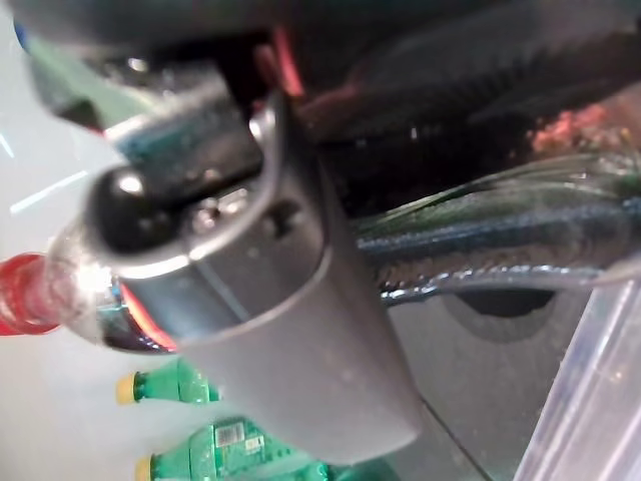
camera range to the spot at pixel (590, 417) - 10.6 inches.
